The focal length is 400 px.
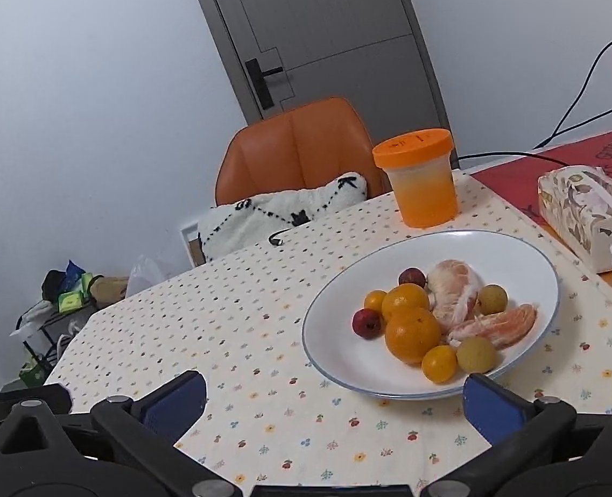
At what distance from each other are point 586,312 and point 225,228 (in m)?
0.873

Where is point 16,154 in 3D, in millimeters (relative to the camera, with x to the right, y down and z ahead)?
(-1497, -511, 1640)

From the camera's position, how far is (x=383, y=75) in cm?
167.9

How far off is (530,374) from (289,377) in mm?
196

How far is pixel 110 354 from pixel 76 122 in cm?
158.7

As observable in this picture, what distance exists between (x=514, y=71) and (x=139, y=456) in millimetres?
1335

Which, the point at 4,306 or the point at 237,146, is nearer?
the point at 237,146

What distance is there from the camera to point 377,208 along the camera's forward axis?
60.3 cm

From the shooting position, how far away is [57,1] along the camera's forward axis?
4.560 feet

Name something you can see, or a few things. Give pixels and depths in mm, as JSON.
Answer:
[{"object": "tissue box", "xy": [596, 211], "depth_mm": 276}, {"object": "white plate", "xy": [520, 257], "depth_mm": 302}, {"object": "orange lidded cup", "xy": [421, 179], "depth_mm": 460}]

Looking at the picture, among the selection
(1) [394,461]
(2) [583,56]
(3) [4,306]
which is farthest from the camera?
(3) [4,306]

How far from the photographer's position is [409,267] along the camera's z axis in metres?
0.376

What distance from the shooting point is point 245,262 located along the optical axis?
23.84 inches

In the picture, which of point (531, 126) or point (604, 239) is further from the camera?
point (531, 126)

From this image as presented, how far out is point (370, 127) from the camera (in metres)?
1.766

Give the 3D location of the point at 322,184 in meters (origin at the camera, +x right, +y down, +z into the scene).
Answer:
(0.042, -0.171, 1.058)

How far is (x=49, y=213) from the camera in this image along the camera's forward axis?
1772mm

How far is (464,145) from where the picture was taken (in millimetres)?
1680
